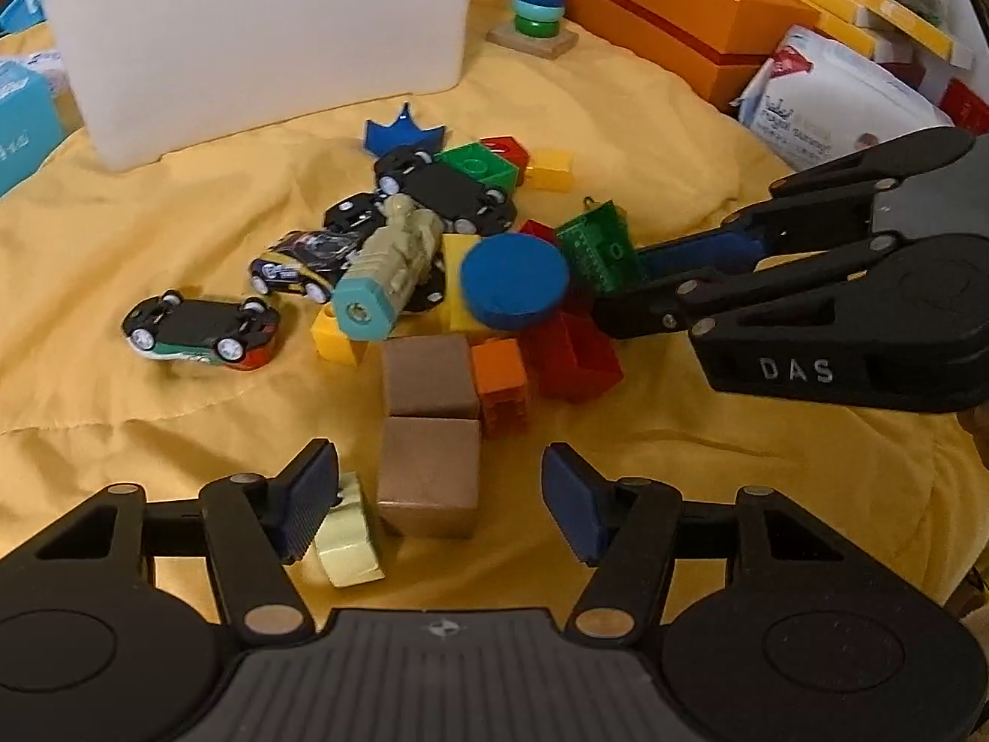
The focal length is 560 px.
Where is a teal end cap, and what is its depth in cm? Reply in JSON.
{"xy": [368, 308], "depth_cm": 18.2}
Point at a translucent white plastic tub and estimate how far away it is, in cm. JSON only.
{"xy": [258, 20], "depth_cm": 25.9}
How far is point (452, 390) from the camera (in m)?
0.177
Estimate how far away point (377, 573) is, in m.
0.149
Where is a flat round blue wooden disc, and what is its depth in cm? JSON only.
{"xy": [513, 279], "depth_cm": 19.4}
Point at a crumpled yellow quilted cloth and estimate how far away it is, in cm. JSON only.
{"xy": [63, 321], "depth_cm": 21.0}
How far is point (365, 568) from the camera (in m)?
0.148
